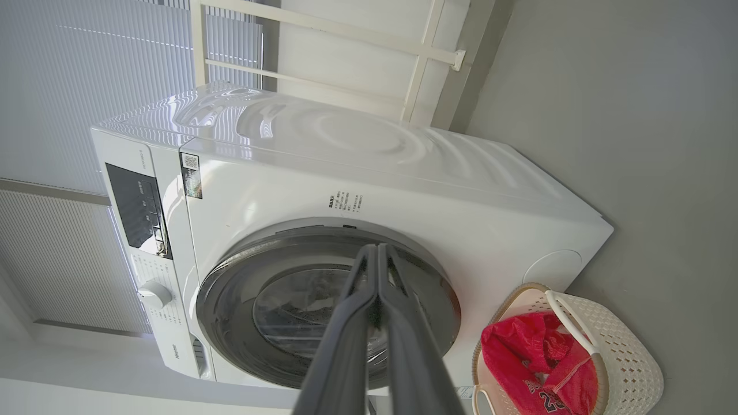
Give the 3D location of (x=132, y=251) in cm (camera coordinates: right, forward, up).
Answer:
(-38.8, 45.3, -7.4)

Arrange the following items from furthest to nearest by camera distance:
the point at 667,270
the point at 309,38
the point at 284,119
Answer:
the point at 309,38 > the point at 284,119 > the point at 667,270

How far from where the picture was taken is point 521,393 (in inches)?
16.33

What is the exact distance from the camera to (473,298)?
50.7 centimetres

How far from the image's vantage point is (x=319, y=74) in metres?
1.071

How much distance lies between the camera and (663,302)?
0.375 m

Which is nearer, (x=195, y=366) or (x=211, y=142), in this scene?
(x=211, y=142)

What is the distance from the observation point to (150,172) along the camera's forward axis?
1.275 ft

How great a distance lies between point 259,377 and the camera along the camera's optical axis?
0.568m

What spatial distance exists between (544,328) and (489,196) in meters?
0.250

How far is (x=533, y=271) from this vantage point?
0.474m

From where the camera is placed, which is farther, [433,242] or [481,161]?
[481,161]

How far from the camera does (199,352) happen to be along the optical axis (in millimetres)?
571

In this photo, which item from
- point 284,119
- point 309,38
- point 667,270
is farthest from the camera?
point 309,38

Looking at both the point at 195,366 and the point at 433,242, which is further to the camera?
the point at 195,366

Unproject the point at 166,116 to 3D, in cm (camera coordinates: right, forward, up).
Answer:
(-32.1, 44.0, 14.4)

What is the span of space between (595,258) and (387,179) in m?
0.403

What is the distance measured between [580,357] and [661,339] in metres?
0.106

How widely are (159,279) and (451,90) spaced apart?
1.102 metres

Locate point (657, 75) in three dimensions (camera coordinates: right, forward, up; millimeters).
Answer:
(456, 416, 207)

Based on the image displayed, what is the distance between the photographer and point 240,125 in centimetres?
47.2

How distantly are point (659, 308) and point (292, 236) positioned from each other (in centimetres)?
52.9

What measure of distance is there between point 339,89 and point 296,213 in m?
0.810
